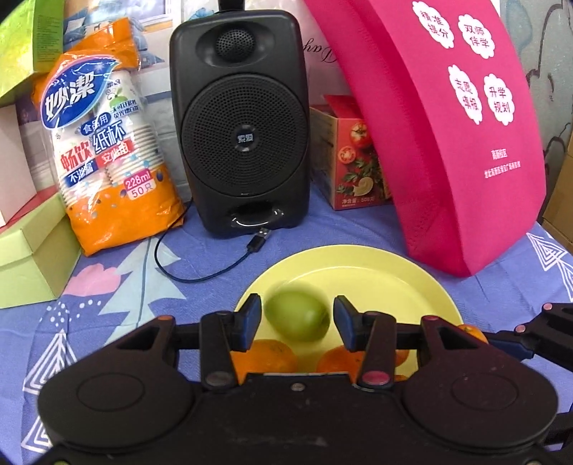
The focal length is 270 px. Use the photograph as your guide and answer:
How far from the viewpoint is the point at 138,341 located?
0.246 ft

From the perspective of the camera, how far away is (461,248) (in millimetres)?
192

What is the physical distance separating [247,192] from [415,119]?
16.9cm

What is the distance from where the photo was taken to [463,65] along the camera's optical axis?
8.67 inches

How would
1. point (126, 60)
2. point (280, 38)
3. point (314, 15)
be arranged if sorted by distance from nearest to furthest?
point (280, 38)
point (126, 60)
point (314, 15)

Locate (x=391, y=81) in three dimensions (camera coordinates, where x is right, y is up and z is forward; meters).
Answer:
(0.083, 0.135, 0.195)

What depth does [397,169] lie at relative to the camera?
23.3 centimetres

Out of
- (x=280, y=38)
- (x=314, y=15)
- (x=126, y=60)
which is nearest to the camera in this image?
(x=280, y=38)

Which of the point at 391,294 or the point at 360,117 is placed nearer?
the point at 391,294

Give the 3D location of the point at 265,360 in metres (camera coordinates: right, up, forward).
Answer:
(-0.019, -0.075, 0.149)

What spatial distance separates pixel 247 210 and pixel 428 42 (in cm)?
26.9

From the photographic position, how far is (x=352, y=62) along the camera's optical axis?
225 millimetres

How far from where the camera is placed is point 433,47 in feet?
0.66

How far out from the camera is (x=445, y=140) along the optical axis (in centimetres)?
18.8

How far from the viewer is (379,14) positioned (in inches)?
6.64

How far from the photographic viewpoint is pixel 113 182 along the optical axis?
0.776 ft

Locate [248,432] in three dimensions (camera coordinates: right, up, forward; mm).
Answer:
(-10, -40, 43)

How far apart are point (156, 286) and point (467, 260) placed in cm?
28.8

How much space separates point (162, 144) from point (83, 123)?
4.90 inches

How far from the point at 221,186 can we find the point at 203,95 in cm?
8.9

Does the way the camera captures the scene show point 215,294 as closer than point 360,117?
Yes

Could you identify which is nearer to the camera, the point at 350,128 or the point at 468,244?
the point at 468,244

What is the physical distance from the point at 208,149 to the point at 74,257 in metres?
0.23
